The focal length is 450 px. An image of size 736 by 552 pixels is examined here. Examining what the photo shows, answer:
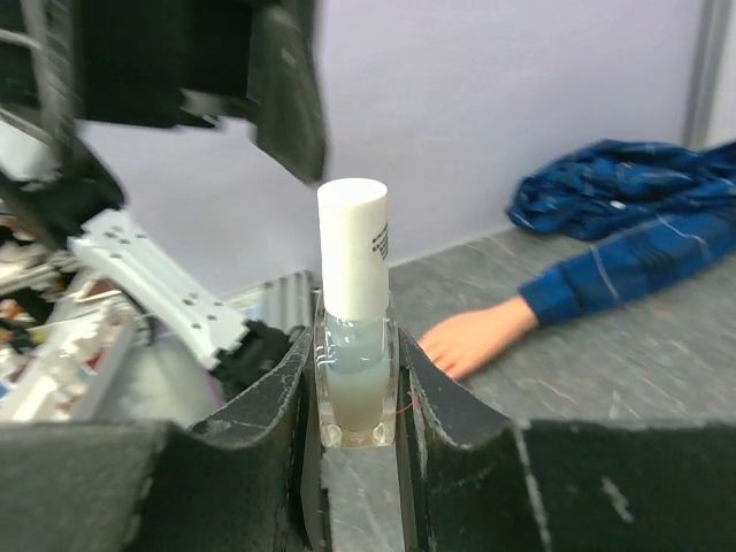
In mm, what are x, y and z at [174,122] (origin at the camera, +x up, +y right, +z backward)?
(61, -76, -177)

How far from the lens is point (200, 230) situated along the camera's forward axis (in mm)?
765

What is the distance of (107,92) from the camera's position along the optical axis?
16.1 cm

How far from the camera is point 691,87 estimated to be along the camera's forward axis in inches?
28.90

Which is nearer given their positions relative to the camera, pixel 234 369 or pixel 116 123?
pixel 116 123

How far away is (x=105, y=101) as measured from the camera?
162 millimetres

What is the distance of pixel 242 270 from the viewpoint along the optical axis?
823 millimetres

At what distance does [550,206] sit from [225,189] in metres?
0.516

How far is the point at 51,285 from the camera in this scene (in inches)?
46.41

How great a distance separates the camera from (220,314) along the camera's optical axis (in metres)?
0.491

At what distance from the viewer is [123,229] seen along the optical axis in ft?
1.544

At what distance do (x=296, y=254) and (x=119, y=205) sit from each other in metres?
0.369

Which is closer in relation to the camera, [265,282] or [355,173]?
[355,173]

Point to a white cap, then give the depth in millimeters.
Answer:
[353,247], 98 millimeters

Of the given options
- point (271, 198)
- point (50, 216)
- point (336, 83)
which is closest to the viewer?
point (50, 216)

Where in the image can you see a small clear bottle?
[353,368]

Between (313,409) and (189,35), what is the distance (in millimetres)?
144

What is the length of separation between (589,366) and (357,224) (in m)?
0.508

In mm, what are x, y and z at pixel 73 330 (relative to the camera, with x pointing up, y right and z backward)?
(-98, -535, -813)
